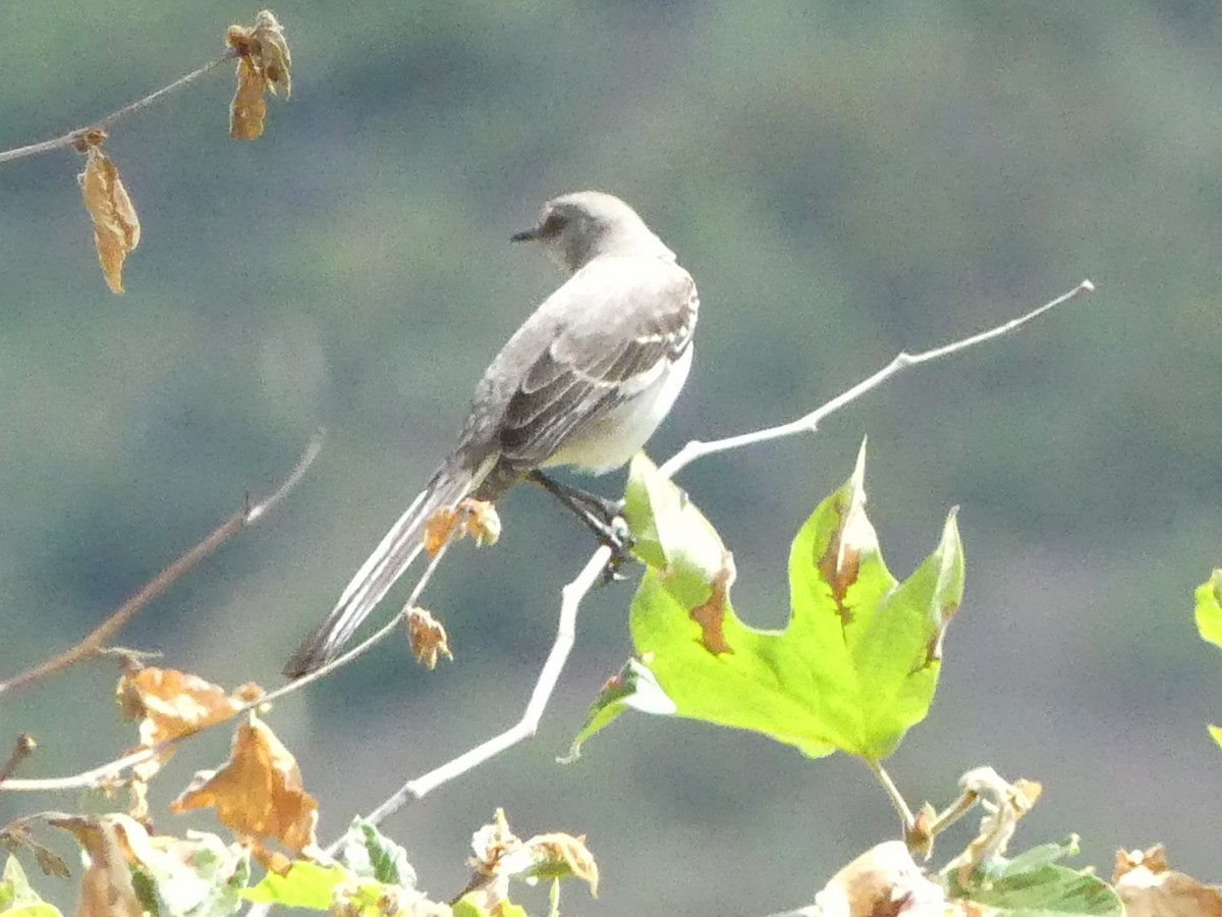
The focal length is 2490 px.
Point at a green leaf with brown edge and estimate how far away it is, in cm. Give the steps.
Position in the image: (825, 635)
Endpoints: (637, 591), (939, 660)
Apparent span = √((939 − 637)² + (660 − 591)²) = 310 px
Real span ≈ 9.8 cm
Depth = focal length × real span / apparent span = 2490 × 9.8 / 310 = 78.7 cm
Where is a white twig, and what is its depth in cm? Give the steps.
Position in the image: (857, 390)
Endpoints: (664, 475), (1093, 287)
Apparent span = √((1093 − 664)² + (475 − 287)²) = 468 px
Real span ≈ 20.5 cm
Depth = focal length × real span / apparent span = 2490 × 20.5 / 468 = 109.1 cm
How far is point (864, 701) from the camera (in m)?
0.791
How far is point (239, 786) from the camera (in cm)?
78.8
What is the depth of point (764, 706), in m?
0.799
